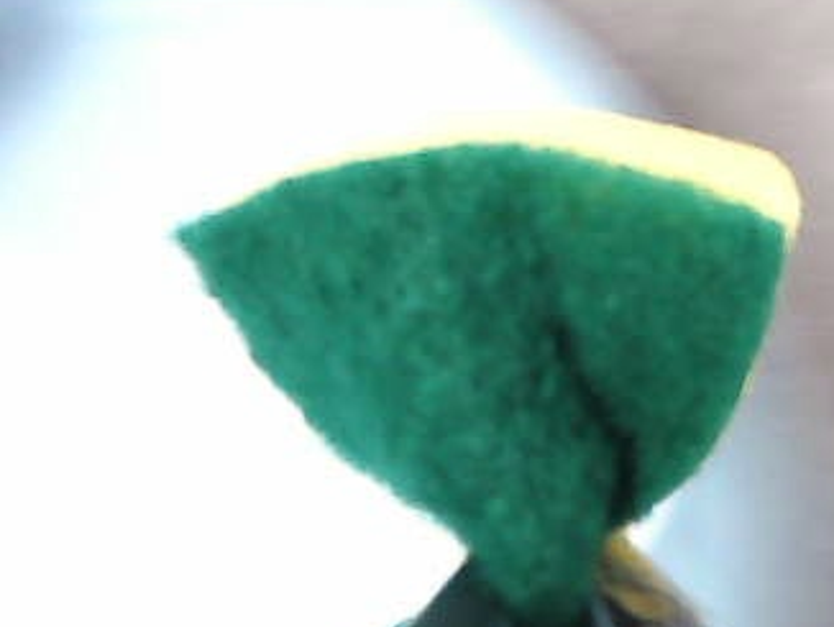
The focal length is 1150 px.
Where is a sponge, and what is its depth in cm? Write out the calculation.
Position in the image: (515, 308)
Opposite edges: (346, 457), (652, 124)
Apparent size = √((652 - 346)² + (457 - 124)²) = 452 px
Real size ≈ 4.0 cm
Depth = focal length × real size / apparent size = 1150 × 4.0 / 452 = 10.2 cm
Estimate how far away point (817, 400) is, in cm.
25.0
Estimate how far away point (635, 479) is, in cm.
10.7
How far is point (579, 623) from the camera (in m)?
0.107
